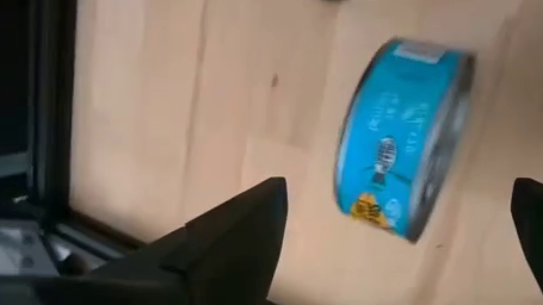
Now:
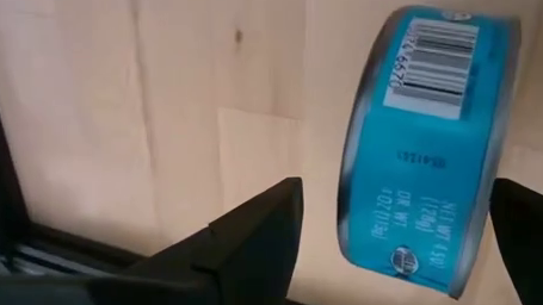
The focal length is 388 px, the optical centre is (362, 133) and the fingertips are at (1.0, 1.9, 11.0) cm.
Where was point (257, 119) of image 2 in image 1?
[277, 146]
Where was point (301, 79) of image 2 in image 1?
[315, 120]
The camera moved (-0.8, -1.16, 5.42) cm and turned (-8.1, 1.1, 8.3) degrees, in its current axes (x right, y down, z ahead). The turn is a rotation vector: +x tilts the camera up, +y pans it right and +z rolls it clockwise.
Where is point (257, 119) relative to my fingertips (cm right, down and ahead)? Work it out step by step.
Match in image 1: (277, 146)
Lens distortion: small
With the camera's turn undone = (277, 146) rotated by (8.1, -1.1, -8.3) degrees = (268, 104)
Parallax in y = 104 - 119 = -15 px
Pixels from centre = 104 - 133 = -29 px
Depth = (focal length · move down - pixels from centre · move ahead) / parallax = (388 · (-1.16) - (-29) · 5.42) / (-15) = (-450.08 - (-157.18)) / (-15) = -292.9 / (-15) = 19.5 cm
Right of the camera = (x - centre x) · depth / focal length = (257 - 362) · 19.5 / 388 = -5.3 cm
Down from the camera = (y - centre y) · depth / focal length = (119 - 133) · 19.5 / 388 = -0.7 cm
Offset = (right, down, depth) - fingertips = (-5.3, -0.7, 19.5) - (1.0, 1.9, 11.0) = (-6.3, -2.6, 8.5) cm
Between the fingers? no
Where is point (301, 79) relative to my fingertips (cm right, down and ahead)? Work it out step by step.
Match in image 1: (315, 120)
Lens distortion: small
With the camera's turn undone = (315, 120) rotated by (8.1, -1.1, -8.3) degrees = (301, 72)
Parallax in y = 72 - 79 = -7 px, too small to triangulate
Depth by eye ≈ 17.9 cm
Right of the camera = (x - centre x) · depth / focal length = (301 - 362) · 17.9 / 388 = -2.8 cm
Down from the camera = (y - centre y) · depth / focal length = (79 - 133) · 17.9 / 388 = -2.5 cm
Offset = (right, down, depth) - fingertips = (-2.8, -2.5, 17.9) - (1.0, 1.9, 11.0) = (-3.8, -4.4, 6.9) cm
Between the fingers? no
